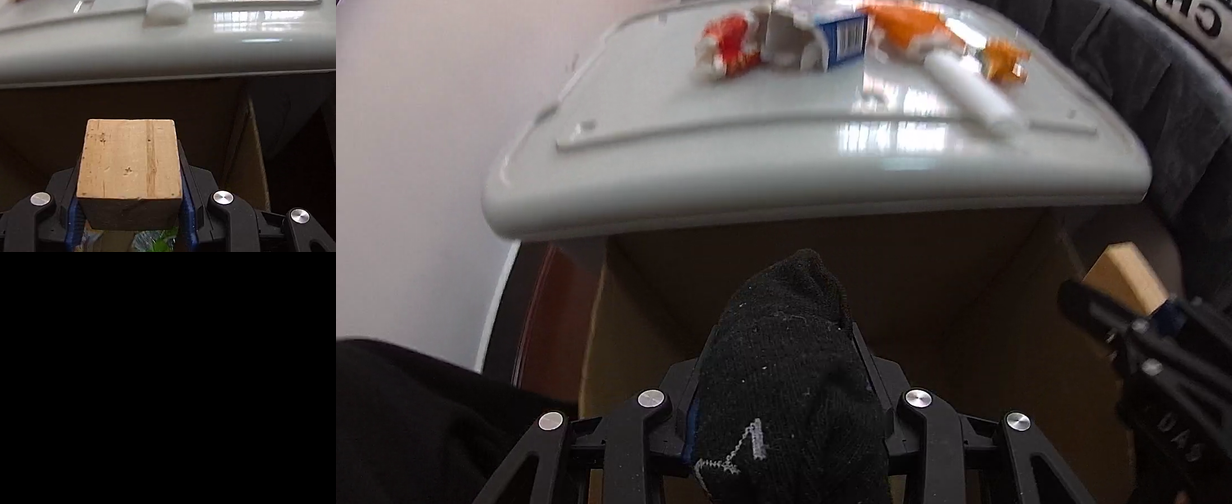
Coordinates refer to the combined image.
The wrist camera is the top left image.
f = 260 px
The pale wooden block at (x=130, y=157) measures thirty-five millimetres across.
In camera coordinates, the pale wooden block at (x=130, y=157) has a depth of eighty-seven millimetres.
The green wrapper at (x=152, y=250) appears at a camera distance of three hundred forty-seven millimetres.
